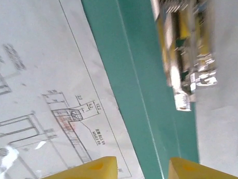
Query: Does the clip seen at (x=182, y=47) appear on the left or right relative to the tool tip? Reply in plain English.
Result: The lateral correction needed for the clip seen at (x=182, y=47) is to the right.
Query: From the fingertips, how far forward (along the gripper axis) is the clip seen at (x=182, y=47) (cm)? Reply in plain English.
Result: Looking down the gripper's axis, the fingertips are behind the clip seen at (x=182, y=47) by 5 cm.
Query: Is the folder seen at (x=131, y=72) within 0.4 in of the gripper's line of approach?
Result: no
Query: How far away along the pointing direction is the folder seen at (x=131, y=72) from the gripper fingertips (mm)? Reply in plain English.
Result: In the pointing direction, the distance still to close between the jaws and the folder seen at (x=131, y=72) is 58 mm.
